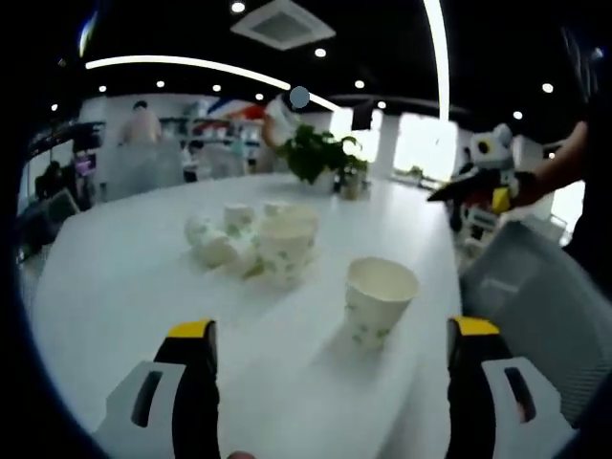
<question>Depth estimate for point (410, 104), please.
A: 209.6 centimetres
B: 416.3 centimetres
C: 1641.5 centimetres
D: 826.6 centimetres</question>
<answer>B: 416.3 centimetres</answer>
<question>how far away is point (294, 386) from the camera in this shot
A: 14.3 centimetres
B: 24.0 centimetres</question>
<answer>A: 14.3 centimetres</answer>
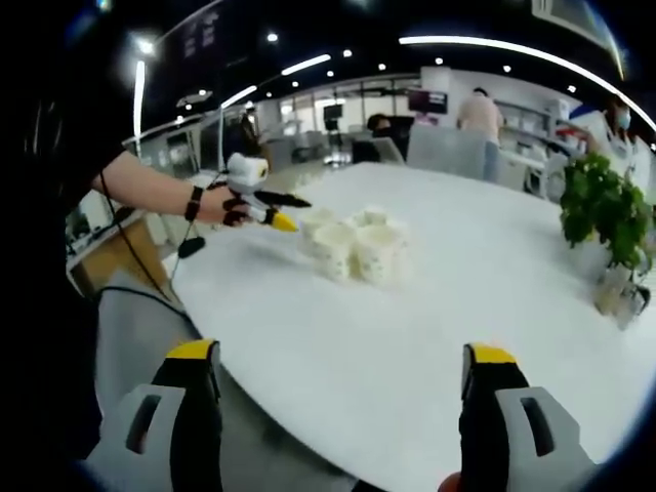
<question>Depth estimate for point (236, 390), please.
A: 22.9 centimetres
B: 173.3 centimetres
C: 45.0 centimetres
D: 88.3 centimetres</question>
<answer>A: 22.9 centimetres</answer>
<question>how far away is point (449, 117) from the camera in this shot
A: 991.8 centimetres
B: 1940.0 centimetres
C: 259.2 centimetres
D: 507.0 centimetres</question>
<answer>C: 259.2 centimetres</answer>
